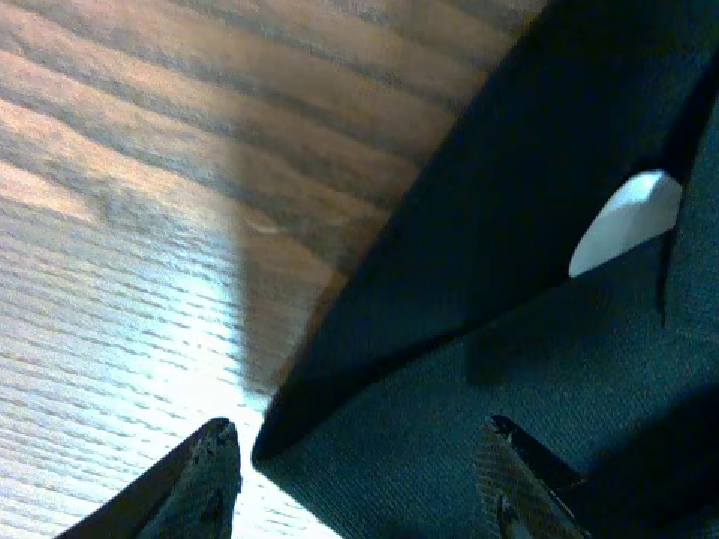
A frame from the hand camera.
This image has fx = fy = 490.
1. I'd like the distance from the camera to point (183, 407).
Point (183, 407) sits about 0.118 m away.
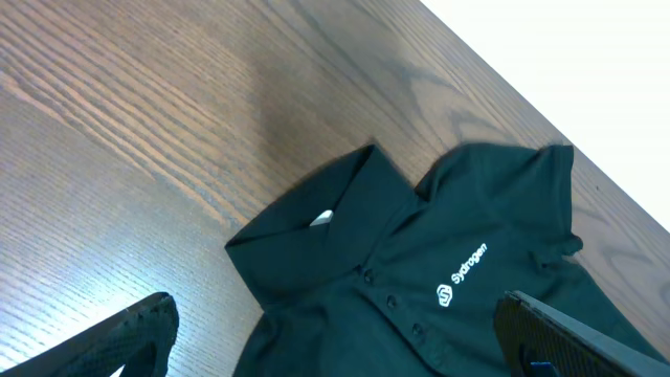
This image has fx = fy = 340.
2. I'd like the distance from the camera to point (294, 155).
Point (294, 155) sits about 0.347 m away.
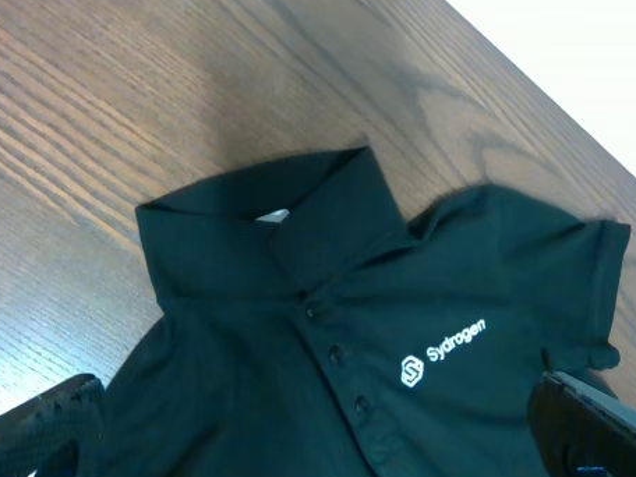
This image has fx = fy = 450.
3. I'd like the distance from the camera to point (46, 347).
Point (46, 347) sits about 0.290 m away.
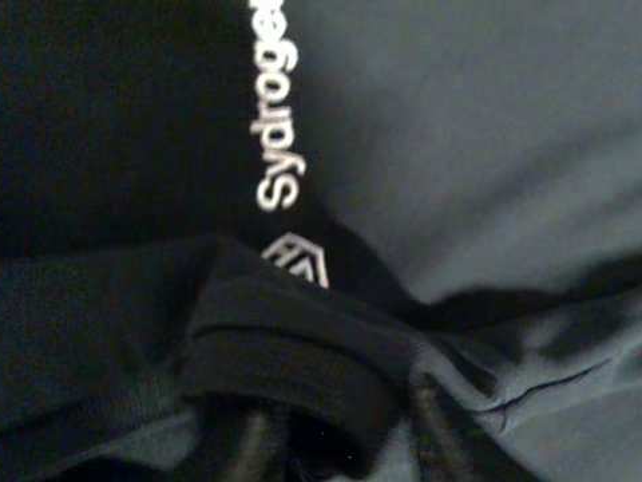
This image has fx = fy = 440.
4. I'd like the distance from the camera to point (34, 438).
Point (34, 438) sits about 0.097 m away.
